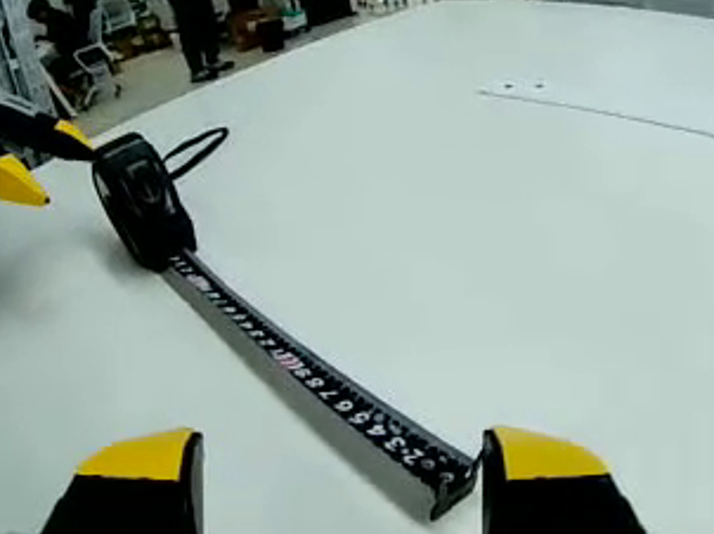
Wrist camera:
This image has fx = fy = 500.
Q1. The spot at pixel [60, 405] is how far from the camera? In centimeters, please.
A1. 23.4

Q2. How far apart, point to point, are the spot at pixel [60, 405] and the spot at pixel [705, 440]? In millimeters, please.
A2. 312

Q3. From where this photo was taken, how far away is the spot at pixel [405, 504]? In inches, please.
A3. 6.9

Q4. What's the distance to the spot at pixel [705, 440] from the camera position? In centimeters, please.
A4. 16.0

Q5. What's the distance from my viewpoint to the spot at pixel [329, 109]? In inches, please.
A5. 21.0

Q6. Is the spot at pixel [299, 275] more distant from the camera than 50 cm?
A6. no

